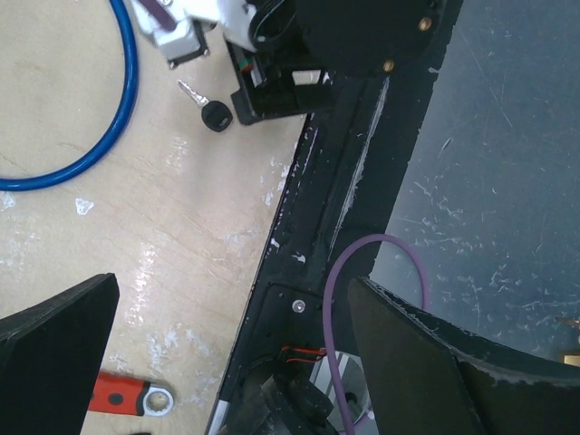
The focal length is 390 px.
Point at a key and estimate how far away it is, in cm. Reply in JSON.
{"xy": [216, 112], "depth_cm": 37.2}
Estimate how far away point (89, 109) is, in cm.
36.5
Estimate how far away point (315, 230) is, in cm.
39.2
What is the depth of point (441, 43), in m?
0.389
